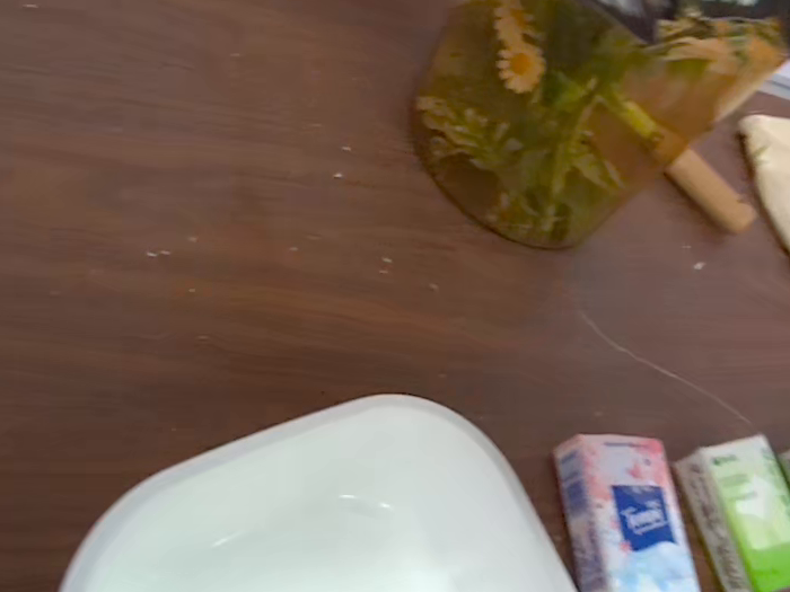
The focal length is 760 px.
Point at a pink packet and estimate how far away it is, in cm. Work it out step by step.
Position in the image: (624, 519)
Opposite edges: (569, 533), (678, 507)
Span in pixels = √((678 − 569)² + (533 − 507)²) = 112 px
Physical span ≈ 5.5 cm
Distance from the camera = focal length × physical span ÷ span in pixels = 760 × 5.5 ÷ 112 = 37.3 cm
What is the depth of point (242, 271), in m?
0.357
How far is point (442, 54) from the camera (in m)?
0.433
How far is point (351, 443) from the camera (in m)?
0.293
